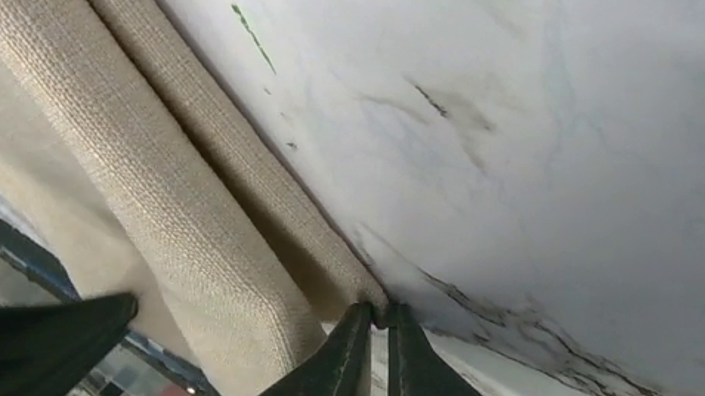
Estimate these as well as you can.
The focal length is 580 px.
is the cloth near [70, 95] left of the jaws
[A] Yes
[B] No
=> A
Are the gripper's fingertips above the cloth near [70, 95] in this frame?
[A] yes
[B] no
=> B
